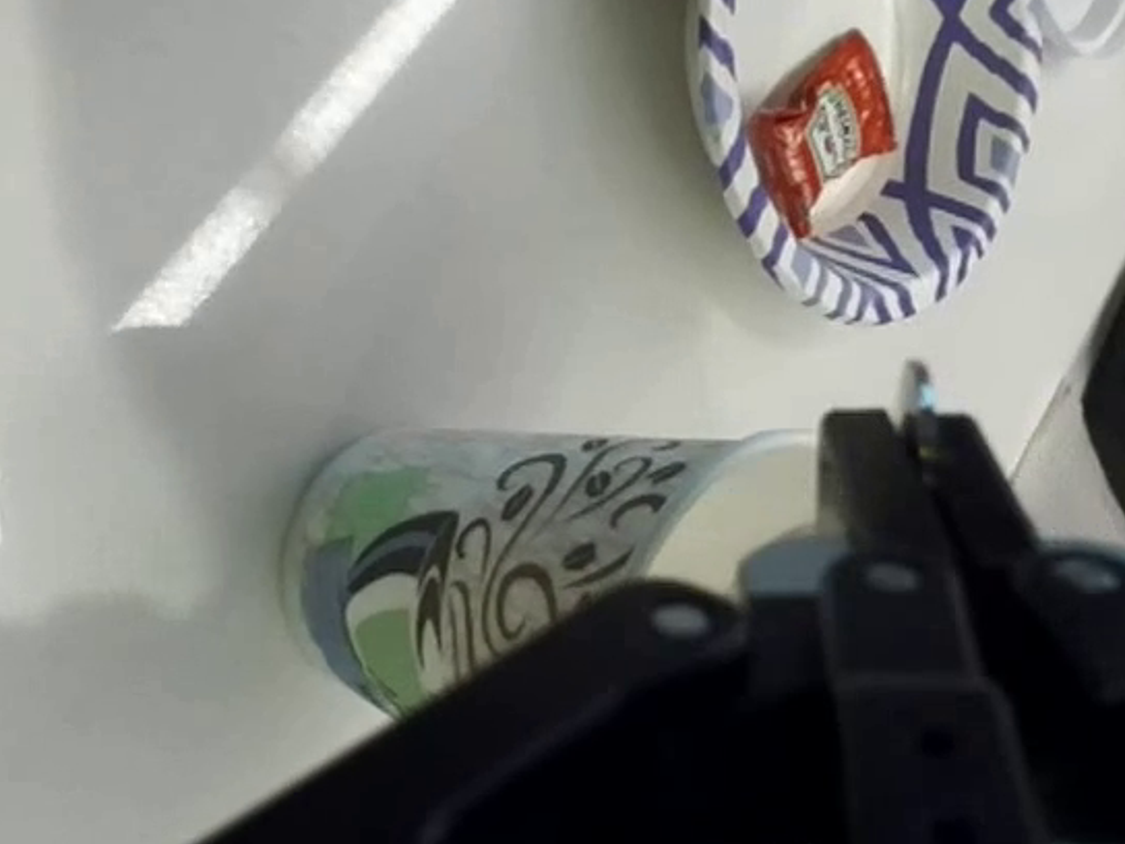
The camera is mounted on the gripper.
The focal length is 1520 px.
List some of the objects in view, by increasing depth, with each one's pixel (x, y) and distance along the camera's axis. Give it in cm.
- patterned paper cup: [414, 559], 28.6 cm
- red ketchup packet: [838, 116], 43.6 cm

